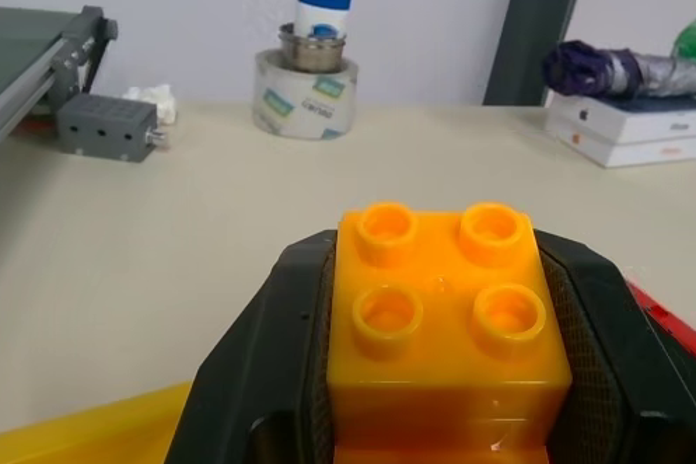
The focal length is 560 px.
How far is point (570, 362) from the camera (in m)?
0.071
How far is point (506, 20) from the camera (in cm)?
100.3
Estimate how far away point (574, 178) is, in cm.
51.4
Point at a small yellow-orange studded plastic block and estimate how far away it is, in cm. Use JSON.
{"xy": [443, 325], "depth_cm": 7.4}
